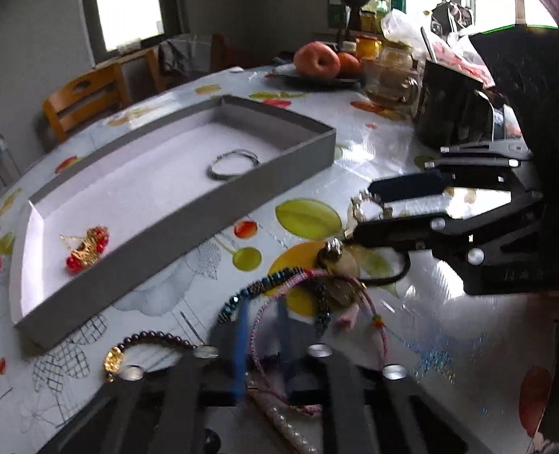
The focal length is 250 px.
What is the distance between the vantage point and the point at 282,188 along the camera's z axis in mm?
193

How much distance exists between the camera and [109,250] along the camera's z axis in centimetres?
15.8

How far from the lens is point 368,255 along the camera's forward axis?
152mm

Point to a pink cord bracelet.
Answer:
(264, 324)

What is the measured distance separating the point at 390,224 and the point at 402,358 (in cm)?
7.2

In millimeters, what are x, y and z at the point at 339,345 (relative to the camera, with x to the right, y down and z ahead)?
(32, 60, 113)

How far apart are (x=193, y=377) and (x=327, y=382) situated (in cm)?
4.0

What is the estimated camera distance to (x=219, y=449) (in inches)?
2.97

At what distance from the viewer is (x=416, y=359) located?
0.104m

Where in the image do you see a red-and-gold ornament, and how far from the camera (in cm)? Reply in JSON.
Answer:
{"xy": [89, 249], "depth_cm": 14.9}

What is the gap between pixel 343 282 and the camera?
13.8 cm

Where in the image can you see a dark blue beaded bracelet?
(260,288)

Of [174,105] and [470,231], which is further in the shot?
[174,105]

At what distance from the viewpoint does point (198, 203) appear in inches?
5.49

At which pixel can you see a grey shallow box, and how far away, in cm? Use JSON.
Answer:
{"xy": [184, 220], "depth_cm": 13.9}

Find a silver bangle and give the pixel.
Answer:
(232, 165)

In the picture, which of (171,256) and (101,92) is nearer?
(171,256)

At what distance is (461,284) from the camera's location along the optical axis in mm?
133

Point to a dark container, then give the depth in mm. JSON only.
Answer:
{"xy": [447, 108], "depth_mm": 219}

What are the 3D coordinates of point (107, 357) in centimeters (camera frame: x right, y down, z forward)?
(-9.3, 7.0, 9.5)

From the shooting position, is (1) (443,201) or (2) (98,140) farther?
(2) (98,140)

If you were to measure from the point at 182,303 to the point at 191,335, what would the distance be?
0.85 inches

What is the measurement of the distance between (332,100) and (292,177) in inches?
10.52
